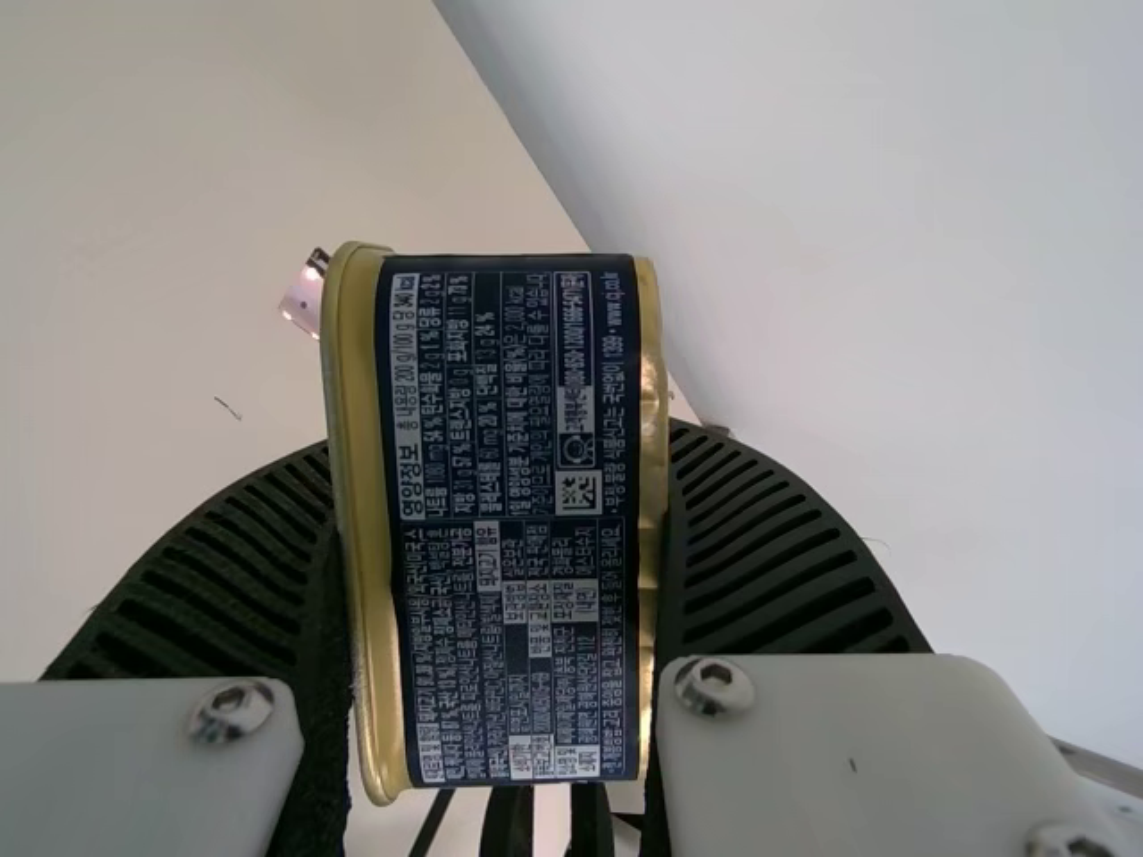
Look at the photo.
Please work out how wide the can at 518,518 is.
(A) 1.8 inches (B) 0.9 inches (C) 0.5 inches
(A)
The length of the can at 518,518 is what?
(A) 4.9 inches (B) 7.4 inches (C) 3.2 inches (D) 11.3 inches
(C)
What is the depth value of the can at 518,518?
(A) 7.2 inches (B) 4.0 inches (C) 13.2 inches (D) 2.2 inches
(B)
